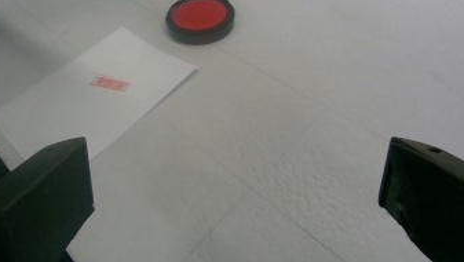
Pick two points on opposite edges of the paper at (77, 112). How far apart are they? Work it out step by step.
Real size ≈ 14.7 cm
Edges: (18, 152), (164, 54)
Size in the image = √((164 - 18)² + (152 - 54)²) = 176 px
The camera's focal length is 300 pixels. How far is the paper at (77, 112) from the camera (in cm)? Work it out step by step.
Distance from the camera = focal length × real size / size in the image = 300 × 14.7 / 176 = 25.1 cm
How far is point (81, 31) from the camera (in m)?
0.317
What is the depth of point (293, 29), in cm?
29.1
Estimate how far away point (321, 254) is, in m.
0.171
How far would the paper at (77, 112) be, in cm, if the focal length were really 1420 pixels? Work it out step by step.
Distance from the camera = focal length × real size / size in the image = 1420 × 14.7 / 176 = 118.6 cm
